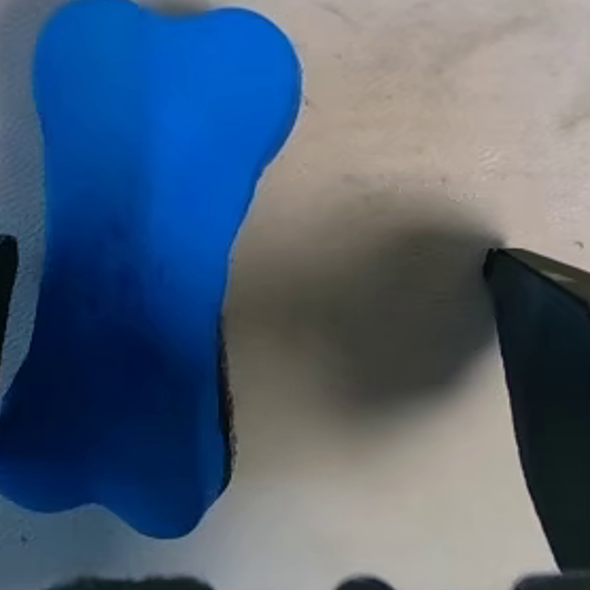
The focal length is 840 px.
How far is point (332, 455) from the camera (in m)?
0.136
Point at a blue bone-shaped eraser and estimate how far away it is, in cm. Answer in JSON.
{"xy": [143, 257], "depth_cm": 11.4}
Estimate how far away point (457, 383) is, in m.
0.134
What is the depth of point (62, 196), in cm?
11.4
